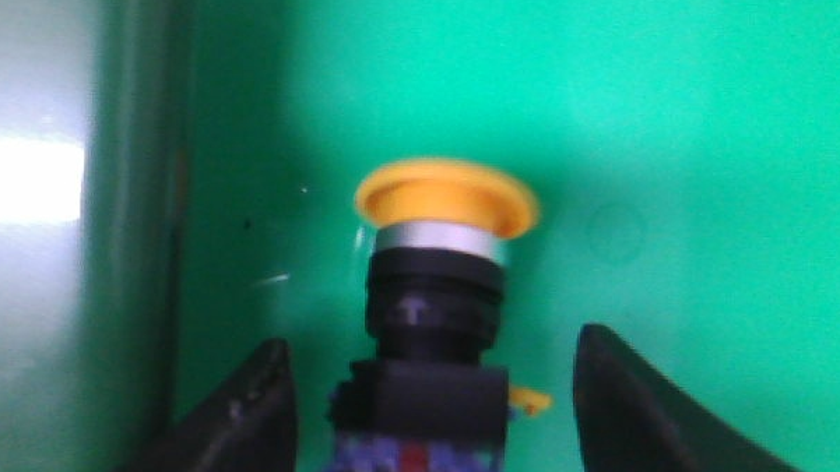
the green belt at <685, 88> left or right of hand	right
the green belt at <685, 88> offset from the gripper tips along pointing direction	9cm
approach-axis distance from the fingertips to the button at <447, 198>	2cm
